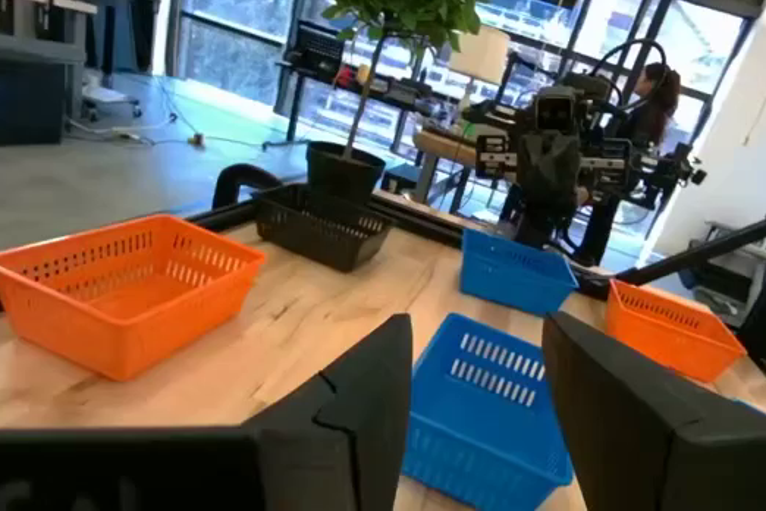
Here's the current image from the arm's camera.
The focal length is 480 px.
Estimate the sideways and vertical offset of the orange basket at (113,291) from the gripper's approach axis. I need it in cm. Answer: left: 27.4cm, down: 10.7cm
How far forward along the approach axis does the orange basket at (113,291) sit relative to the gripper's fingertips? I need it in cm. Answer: about 25.6cm
